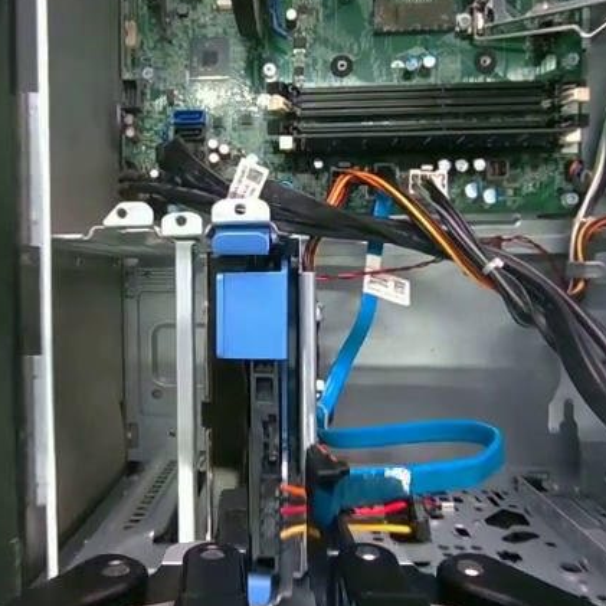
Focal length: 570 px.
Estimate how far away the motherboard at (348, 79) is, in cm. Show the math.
Actual size ≈ 24.5 cm
Edge pixels: (124, 79), (580, 79)
Size in pixels = 580 - 124 = 456 px
Distance = focal length · actual size / size in pixels = 570 · 24.5 / 456 = 30.6 cm
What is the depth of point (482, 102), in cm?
29.4
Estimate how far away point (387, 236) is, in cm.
25.8
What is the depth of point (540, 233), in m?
0.311
